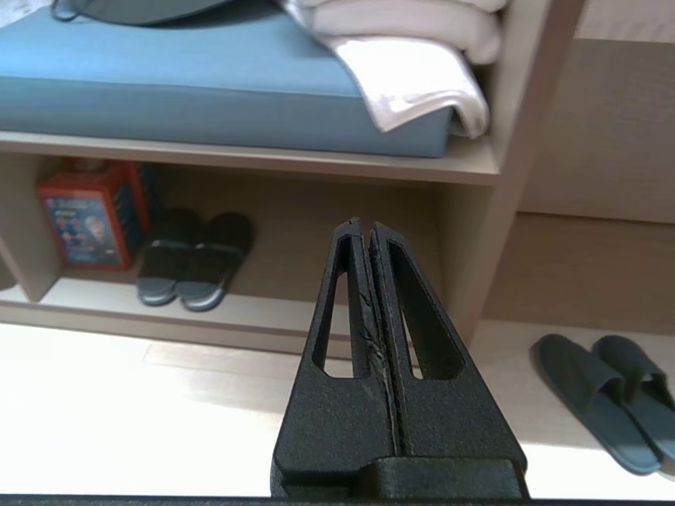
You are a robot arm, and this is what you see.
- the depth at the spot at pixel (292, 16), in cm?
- 74.9 cm.
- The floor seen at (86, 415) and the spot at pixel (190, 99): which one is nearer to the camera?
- The spot at pixel (190, 99).
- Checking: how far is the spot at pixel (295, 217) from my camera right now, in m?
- 1.090 m.
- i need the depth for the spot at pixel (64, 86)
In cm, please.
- 61.0 cm.
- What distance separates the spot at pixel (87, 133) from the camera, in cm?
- 64.7 cm.
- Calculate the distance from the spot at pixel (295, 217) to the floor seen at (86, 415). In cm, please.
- 58.0 cm.
